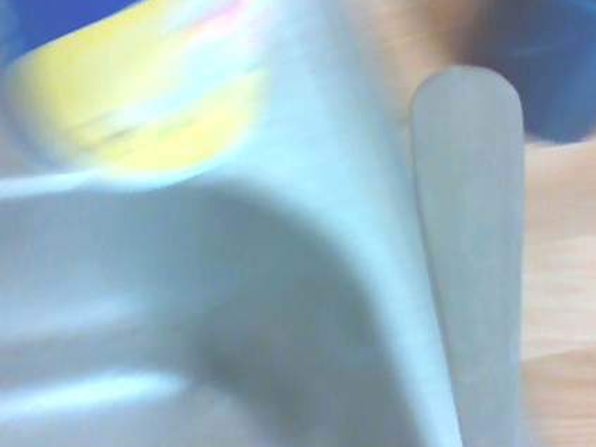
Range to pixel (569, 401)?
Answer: Its depth is about 32.6 cm.
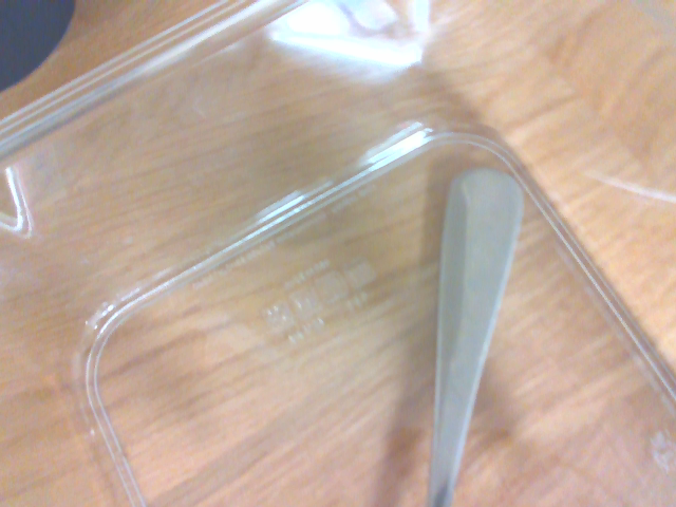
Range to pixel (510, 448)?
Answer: Its depth is about 17.5 cm.
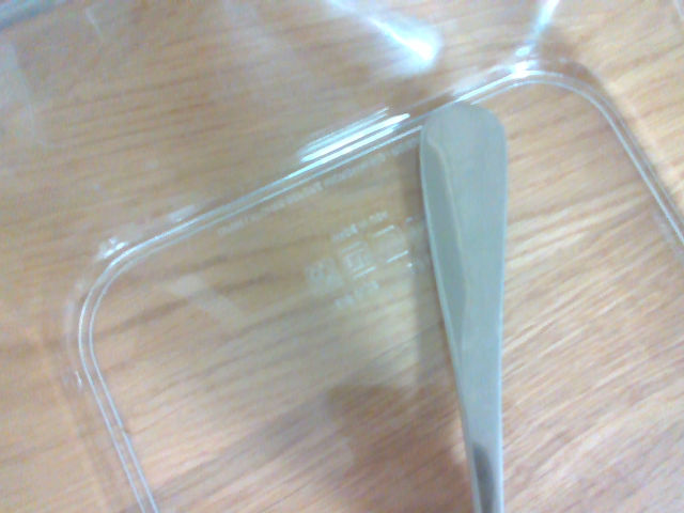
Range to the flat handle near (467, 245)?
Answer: Its depth is about 15.8 cm.
